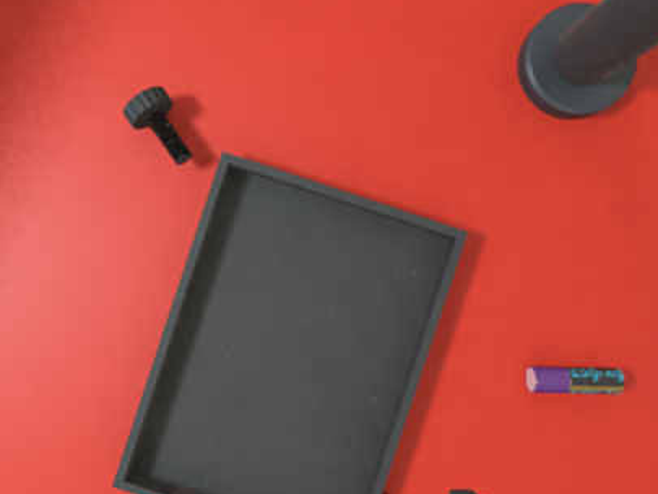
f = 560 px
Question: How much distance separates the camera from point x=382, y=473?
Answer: 440 millimetres

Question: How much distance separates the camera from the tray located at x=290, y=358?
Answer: 461 millimetres

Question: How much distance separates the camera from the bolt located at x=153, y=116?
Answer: 441 millimetres

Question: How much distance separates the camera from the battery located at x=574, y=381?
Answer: 454 millimetres

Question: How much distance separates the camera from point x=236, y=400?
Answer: 457 millimetres

